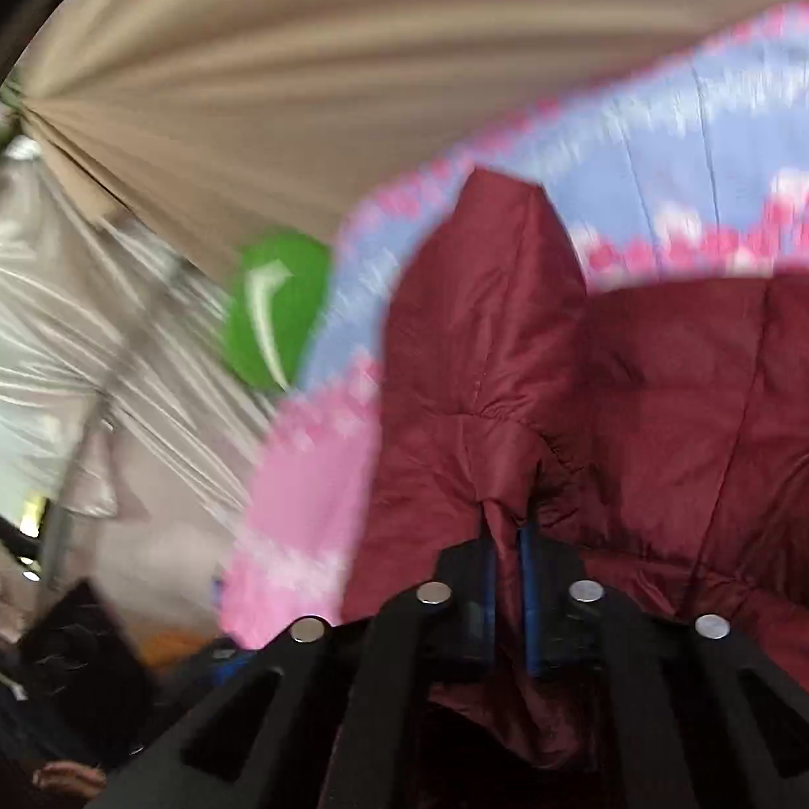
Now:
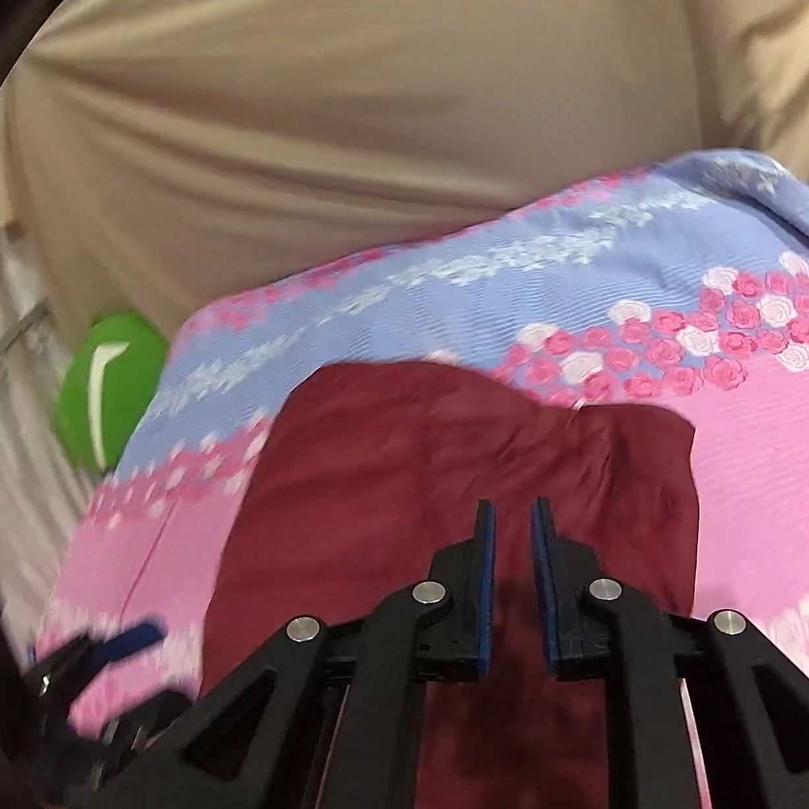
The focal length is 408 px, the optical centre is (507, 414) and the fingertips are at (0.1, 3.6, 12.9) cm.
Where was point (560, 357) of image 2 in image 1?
out of view
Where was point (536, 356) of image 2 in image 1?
[801, 220]
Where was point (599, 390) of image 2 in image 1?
out of view
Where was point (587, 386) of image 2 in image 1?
out of view
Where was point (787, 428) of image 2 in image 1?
out of view
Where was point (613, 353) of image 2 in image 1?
out of view
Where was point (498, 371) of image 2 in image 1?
[758, 239]
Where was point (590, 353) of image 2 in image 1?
out of view
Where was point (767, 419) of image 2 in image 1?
out of view
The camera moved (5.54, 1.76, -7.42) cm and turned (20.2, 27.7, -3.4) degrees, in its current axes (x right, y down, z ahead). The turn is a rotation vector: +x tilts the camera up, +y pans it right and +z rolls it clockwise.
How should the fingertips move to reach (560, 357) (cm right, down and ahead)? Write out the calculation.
In image 1: out of view, so can't triangulate
Estimated depth ≈ 36.5 cm
Right of the camera = (x - centre x) × depth / focal length = (560 - 507) × 36.5 / 408 = 4.7 cm
Down from the camera = (y - centre y) × depth / focal length = (357 - 414) × 36.5 / 408 = -5.1 cm
From the fingertips = (right, down, depth) - fingertips = (4.7, -5.1, 36.5) - (0.1, 3.6, 12.9) = (4.6, -8.7, 23.6) cm
Would closing now pinch that exact spot? no
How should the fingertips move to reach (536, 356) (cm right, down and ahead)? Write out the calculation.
In image 1: (801, 220)
Lens distortion: too large to triangulate
Estimated depth ≈ 37.6 cm
Right of the camera = (x - centre x) × depth / focal length = (536 - 507) × 37.6 / 408 = 2.7 cm
Down from the camera = (y - centre y) × depth / focal length = (356 - 414) × 37.6 / 408 = -5.3 cm
From the fingertips = (right, down, depth) - fingertips = (2.7, -5.3, 37.6) - (0.1, 3.6, 12.9) = (2.6, -8.9, 24.7) cm
Would closing now pinch that exact spot? no
